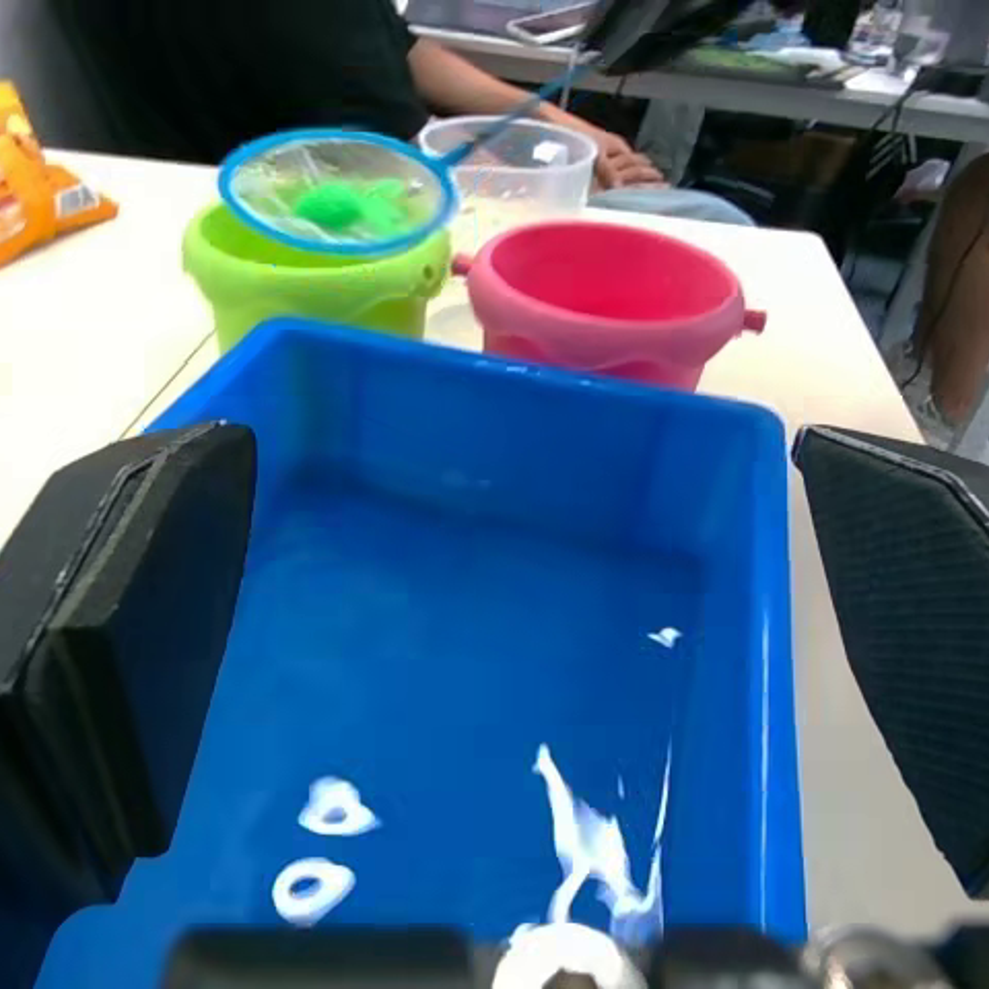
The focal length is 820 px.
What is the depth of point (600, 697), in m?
0.25
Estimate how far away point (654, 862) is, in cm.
20.5
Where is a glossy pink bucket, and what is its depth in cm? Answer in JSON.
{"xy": [612, 299], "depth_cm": 37.7}
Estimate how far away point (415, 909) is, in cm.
19.4
